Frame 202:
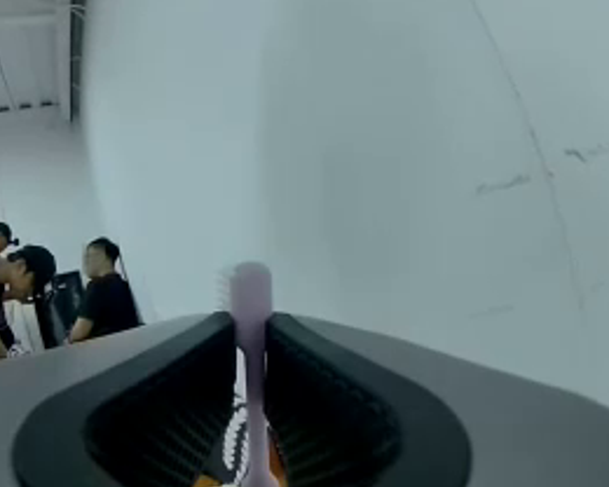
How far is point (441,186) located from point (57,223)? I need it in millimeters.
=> 4303 millimeters
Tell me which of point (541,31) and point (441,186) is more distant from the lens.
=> Point (441,186)
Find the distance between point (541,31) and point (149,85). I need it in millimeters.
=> 997 millimeters
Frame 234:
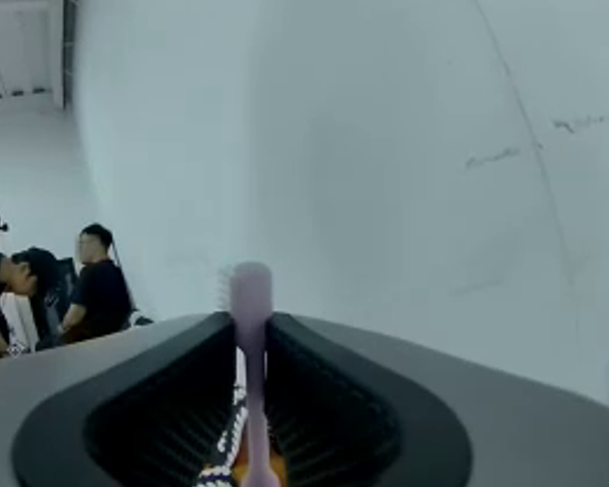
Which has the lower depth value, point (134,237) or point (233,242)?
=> Point (233,242)
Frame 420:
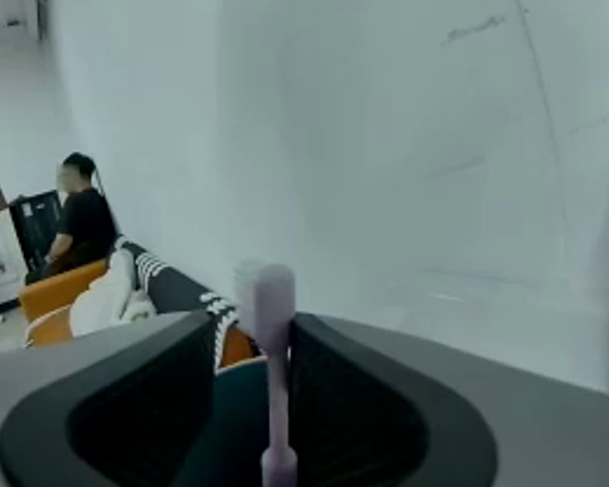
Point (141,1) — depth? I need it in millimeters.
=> 616 millimeters
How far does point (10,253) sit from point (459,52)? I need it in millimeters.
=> 4460 millimeters
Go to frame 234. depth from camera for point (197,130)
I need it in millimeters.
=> 651 millimeters
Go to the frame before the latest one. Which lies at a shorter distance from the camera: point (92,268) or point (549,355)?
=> Point (549,355)
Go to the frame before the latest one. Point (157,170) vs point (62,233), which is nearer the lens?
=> Point (157,170)
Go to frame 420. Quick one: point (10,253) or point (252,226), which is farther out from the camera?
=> Point (10,253)
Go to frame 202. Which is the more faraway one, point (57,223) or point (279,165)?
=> Point (57,223)
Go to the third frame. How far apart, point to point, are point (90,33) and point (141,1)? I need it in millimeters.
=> 769 millimeters
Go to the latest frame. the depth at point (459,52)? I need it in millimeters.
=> 230 millimeters
